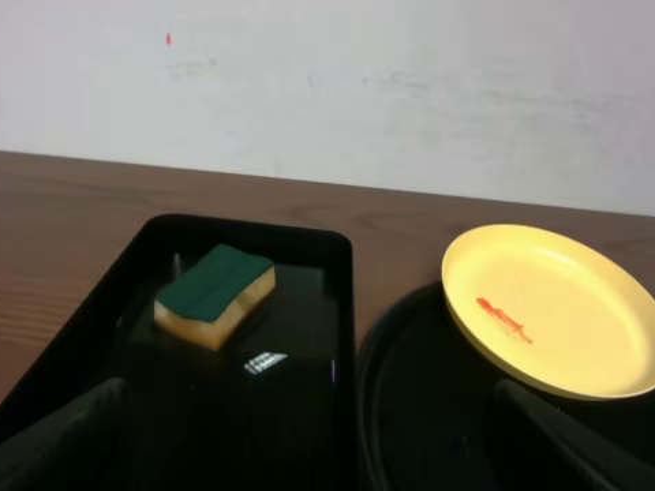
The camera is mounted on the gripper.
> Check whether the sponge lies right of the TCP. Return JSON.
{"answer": false}
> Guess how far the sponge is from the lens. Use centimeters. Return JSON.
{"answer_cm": 34.2}
